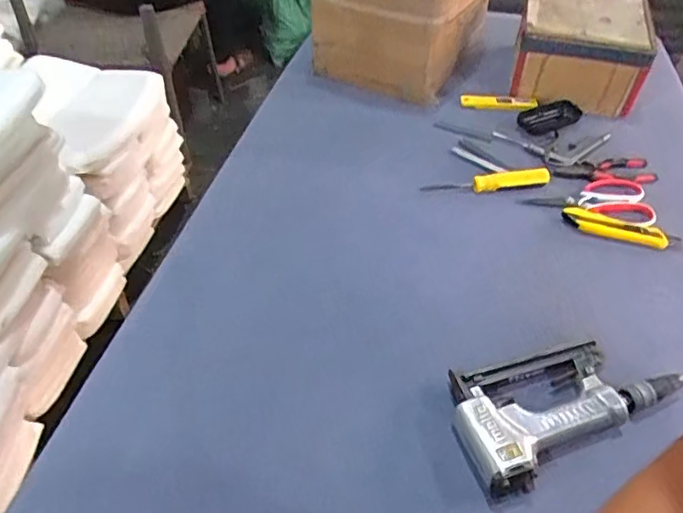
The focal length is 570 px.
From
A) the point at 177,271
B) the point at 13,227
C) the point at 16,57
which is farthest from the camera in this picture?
the point at 16,57

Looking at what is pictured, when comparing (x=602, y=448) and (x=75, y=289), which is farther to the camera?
(x=75, y=289)

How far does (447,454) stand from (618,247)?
0.399 m

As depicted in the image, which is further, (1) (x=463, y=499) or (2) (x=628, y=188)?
(2) (x=628, y=188)

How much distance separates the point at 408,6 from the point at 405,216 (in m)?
0.329

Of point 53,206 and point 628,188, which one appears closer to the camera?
point 628,188

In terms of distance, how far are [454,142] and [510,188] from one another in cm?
13.2

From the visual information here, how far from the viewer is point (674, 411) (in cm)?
60.7

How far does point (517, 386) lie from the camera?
623 mm

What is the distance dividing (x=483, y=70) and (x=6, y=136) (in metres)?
0.871

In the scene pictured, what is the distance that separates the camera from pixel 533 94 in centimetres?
98.1

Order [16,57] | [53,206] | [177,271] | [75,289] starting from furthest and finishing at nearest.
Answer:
[16,57]
[75,289]
[53,206]
[177,271]

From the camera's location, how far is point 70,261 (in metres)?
1.313

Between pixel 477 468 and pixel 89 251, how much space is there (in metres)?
1.122

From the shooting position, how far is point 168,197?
175.2 cm

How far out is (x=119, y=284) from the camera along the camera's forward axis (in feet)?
5.079

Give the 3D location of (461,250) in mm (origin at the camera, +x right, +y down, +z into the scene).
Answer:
(165, -9, 784)

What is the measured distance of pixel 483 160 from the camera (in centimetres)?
89.5

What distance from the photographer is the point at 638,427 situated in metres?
0.601

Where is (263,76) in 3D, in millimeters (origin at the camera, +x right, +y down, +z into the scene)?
(-335, -778, 2454)

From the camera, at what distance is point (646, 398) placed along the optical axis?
613 mm

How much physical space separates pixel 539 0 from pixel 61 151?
0.975m

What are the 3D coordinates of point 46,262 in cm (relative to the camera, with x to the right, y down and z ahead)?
(-63.8, 1.2, 123.1)
